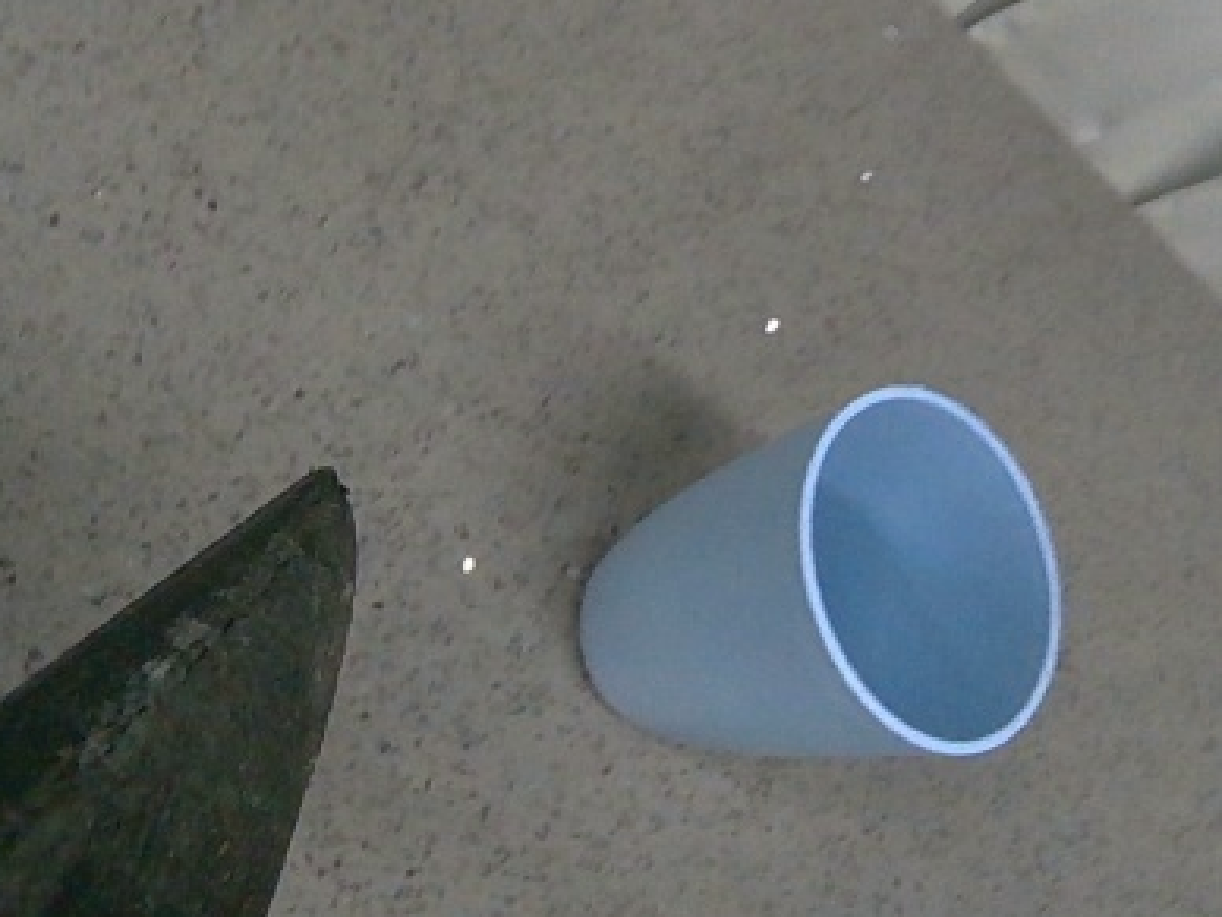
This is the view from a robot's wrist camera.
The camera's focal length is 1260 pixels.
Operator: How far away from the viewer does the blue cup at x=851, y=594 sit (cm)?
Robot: Around 32.4 cm
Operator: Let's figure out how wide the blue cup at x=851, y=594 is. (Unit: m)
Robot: Around 0.073 m
